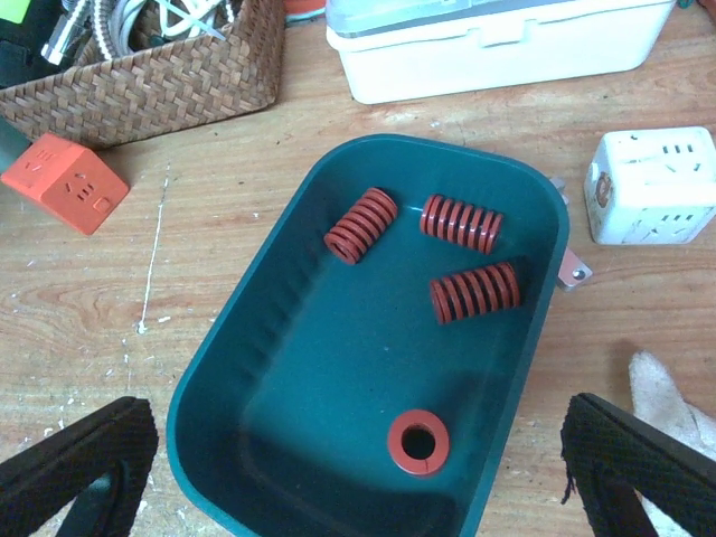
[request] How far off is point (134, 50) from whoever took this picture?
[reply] 43 centimeters
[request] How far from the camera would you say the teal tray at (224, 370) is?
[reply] 26 centimeters
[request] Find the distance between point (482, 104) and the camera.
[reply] 38 centimeters
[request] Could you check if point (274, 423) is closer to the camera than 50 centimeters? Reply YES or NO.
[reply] YES
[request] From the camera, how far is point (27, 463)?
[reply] 6 centimeters
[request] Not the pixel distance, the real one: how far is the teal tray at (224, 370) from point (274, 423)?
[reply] 5 centimeters
